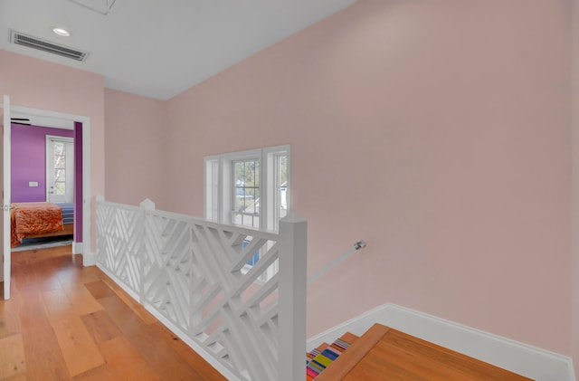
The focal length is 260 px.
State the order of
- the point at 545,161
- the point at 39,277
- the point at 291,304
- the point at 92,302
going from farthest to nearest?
1. the point at 39,277
2. the point at 92,302
3. the point at 545,161
4. the point at 291,304

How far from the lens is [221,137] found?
144 inches

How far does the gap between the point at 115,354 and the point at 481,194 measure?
2.59 m

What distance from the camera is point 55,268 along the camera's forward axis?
350 cm

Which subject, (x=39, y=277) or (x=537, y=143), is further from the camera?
(x=39, y=277)

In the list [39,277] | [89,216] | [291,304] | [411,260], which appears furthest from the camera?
[89,216]

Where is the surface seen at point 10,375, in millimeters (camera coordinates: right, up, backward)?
(-1646, -1089, -1553)

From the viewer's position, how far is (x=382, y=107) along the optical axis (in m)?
2.09

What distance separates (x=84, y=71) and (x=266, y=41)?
8.68 ft

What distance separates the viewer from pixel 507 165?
5.12 ft

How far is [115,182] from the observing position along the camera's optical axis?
4277 millimetres

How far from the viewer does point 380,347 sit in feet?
5.85

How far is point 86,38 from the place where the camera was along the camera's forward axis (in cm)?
283

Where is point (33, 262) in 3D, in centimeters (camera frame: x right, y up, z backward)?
(-361, -102, -371)

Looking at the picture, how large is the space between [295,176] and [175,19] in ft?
6.18

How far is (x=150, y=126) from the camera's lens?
15.4 ft

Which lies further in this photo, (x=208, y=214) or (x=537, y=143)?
(x=208, y=214)

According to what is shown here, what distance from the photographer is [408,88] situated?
195 cm

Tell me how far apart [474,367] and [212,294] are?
5.44ft

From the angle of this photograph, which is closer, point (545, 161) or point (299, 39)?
point (545, 161)

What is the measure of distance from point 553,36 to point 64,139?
364 inches

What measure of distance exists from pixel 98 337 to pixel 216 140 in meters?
2.57

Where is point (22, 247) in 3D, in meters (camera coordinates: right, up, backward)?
(-4.57, -0.97, -4.50)
